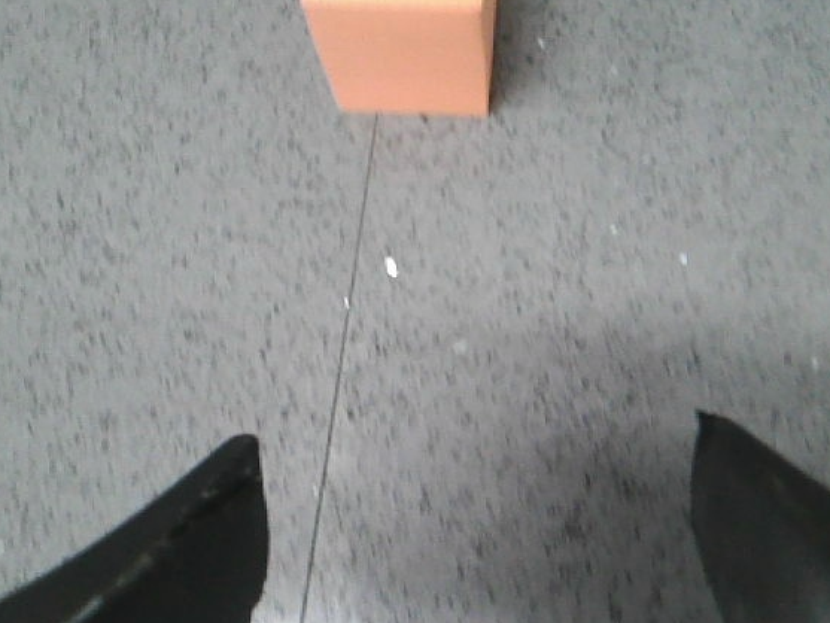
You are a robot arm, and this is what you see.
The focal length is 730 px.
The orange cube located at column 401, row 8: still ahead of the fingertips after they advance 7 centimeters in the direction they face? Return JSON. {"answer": true}
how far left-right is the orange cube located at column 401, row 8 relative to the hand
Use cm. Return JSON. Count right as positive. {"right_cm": -2.5}
